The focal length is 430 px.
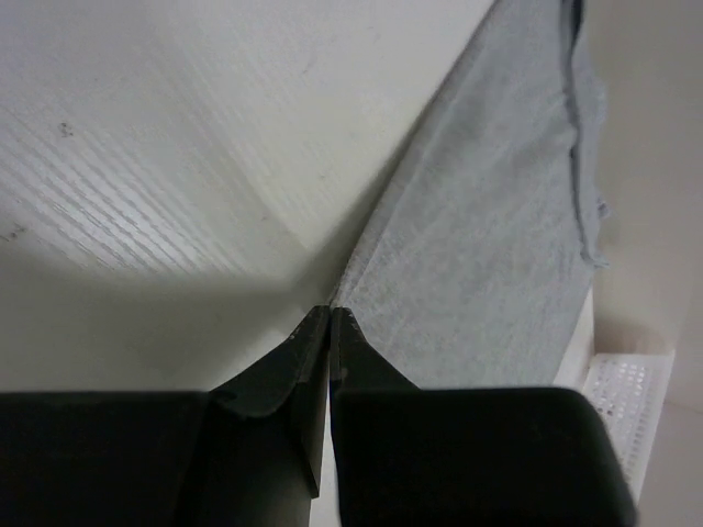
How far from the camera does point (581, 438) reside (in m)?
0.03

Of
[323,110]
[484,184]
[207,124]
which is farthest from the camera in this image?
[484,184]

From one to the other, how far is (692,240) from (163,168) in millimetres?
583

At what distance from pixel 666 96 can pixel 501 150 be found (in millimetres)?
244

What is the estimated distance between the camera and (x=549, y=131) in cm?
31.2

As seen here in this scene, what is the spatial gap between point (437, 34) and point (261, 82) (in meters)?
0.10

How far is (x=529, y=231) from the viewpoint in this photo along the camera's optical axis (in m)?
0.32

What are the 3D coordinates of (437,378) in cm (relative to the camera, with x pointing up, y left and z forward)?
(-6.2, -5.4, 24.5)

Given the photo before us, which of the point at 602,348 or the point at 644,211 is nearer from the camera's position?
the point at 644,211

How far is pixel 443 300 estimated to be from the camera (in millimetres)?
234

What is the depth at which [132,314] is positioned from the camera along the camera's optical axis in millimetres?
112

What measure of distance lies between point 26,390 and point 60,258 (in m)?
0.03

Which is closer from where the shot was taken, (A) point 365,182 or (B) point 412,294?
(A) point 365,182

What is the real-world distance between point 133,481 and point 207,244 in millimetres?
100

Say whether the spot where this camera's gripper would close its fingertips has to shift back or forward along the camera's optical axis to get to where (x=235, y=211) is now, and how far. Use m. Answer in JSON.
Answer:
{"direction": "back", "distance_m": 0.020}

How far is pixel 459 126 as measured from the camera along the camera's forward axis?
0.712ft

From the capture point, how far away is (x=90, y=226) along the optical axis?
10.0 cm

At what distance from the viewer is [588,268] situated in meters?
0.52

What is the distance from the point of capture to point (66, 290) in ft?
0.32

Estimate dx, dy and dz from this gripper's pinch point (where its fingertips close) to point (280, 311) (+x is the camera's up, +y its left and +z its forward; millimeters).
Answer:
(2, 17, 2)

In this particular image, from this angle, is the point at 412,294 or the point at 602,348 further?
the point at 602,348

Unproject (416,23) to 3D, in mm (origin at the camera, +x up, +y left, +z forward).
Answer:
(103, -31, 178)

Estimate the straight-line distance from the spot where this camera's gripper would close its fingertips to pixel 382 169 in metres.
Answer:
0.07

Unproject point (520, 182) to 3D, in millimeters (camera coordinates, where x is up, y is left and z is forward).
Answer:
(59, -119, 288)

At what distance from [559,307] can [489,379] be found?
0.553ft

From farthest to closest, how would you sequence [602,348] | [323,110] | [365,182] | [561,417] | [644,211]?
[602,348] > [644,211] > [365,182] > [323,110] > [561,417]

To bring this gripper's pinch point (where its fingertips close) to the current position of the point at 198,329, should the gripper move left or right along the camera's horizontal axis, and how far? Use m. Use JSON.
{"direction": "left", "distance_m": 0.039}
